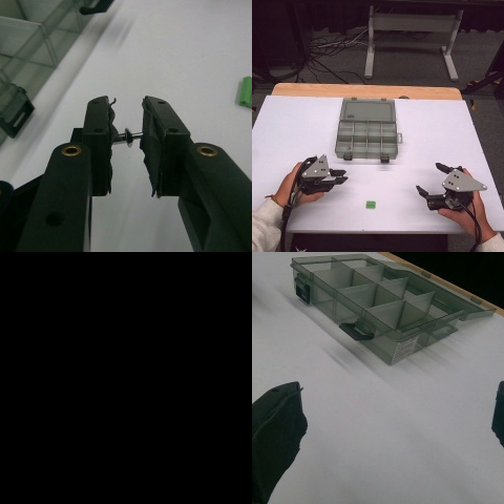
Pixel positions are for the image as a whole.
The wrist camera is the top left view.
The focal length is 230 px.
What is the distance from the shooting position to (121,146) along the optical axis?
14.9 cm

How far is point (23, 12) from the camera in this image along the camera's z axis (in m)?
0.214

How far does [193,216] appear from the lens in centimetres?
7.7

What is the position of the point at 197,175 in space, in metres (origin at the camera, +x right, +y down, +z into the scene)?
(0.022, 0.015, 0.072)

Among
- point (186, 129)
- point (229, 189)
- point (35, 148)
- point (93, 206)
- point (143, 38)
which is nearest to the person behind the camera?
point (229, 189)

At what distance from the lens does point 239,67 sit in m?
0.183

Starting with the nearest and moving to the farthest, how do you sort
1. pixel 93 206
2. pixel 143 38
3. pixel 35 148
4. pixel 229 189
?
pixel 229 189 → pixel 93 206 → pixel 35 148 → pixel 143 38

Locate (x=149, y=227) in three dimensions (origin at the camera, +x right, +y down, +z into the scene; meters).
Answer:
(0.013, 0.055, 0.124)

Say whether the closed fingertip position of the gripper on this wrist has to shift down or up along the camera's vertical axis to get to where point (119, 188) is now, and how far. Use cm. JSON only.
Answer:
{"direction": "down", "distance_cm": 3.5}

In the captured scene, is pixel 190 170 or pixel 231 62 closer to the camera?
pixel 190 170

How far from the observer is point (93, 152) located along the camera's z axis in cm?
8.2

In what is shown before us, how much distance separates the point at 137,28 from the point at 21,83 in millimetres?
123

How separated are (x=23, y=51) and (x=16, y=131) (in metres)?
0.053

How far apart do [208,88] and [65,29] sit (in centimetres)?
12.2

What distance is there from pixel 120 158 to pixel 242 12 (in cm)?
18.7

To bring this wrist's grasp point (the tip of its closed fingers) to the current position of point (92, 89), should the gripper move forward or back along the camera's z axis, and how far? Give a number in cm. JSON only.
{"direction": "forward", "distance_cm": 6.6}

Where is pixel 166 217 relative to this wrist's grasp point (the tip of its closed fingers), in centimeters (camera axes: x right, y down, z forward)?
(2.0, 4.8, 1.4)

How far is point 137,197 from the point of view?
0.132 m

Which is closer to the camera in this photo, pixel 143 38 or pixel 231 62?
pixel 231 62

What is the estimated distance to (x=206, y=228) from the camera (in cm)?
7.0

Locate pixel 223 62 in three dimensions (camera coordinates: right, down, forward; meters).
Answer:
(0.077, -0.051, 0.187)

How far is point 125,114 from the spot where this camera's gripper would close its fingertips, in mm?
53

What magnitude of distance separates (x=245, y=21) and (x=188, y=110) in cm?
11.8

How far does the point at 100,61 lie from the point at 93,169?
13.2cm

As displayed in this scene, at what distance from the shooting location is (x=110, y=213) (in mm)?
128

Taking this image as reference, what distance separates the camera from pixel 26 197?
67mm

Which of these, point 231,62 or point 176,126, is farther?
point 231,62
